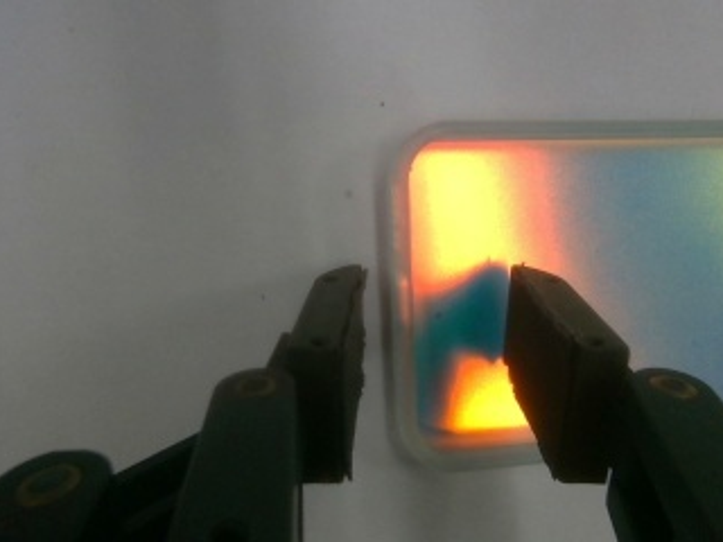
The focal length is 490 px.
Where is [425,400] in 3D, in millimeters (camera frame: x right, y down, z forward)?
(15, 31, 116)

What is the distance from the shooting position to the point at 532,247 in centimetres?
11.5

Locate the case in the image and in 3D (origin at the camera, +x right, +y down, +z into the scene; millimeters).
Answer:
(638, 281), at (68, 2, 116)

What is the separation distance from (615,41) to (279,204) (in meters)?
0.089

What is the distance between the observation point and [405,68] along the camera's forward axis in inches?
4.40

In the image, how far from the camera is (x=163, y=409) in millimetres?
114

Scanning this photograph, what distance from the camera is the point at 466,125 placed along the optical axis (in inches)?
4.44

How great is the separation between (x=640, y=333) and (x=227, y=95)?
4.45 inches

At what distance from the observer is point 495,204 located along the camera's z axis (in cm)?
11.4

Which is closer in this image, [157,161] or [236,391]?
[236,391]

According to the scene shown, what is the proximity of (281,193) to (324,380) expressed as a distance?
5.5 centimetres

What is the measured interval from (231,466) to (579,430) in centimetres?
4.8

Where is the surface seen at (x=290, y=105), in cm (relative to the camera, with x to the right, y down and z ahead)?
(-1.6, -3.7, 11.1)

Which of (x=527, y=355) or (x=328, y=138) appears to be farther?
(x=328, y=138)

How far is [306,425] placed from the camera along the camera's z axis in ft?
0.232

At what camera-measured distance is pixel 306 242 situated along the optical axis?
0.113m

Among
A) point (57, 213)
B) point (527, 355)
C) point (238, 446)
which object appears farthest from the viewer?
point (57, 213)

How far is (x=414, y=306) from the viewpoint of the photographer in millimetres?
114
